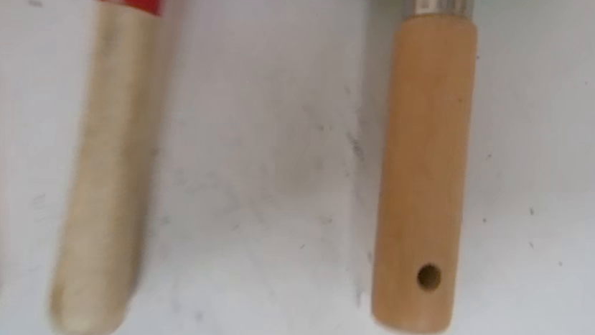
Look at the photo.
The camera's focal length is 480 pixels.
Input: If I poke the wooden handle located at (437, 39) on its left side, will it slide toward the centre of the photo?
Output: no
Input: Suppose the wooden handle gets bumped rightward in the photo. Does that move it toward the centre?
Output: no
